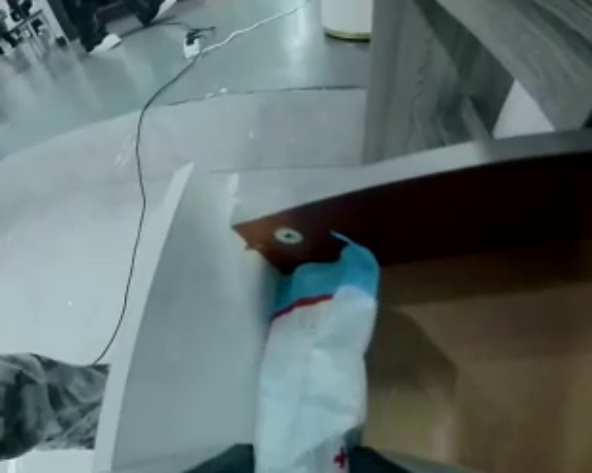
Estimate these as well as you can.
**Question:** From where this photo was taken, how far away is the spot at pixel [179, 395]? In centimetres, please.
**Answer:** 8.4 centimetres

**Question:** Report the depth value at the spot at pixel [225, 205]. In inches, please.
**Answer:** 5.0 inches

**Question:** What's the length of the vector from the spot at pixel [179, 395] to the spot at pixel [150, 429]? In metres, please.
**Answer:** 0.015 metres

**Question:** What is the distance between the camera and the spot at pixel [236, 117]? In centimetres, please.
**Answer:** 85.4 centimetres

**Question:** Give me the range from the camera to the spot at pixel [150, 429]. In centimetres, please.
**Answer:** 7.2 centimetres

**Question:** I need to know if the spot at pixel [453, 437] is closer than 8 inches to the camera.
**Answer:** Yep

